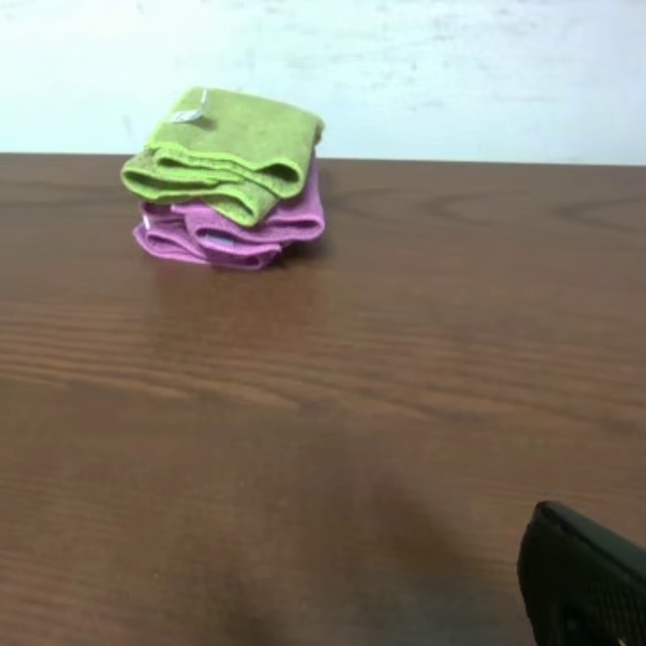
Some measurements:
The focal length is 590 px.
> Which image direction, left or right, takes a centred tool away from the purple cloth at column 185, row 234?
a) left
b) right
b
> If a tool sits on the left side of the white tag at column 182, row 117 in the camera's view and pushes it sideways, will the white tag at column 182, row 117 move away from the gripper?
a) yes
b) no
b
> In a left-to-right mirrored copy of this picture, which half holds the white tag at column 182, row 117: left or right?
a) left
b) right
b
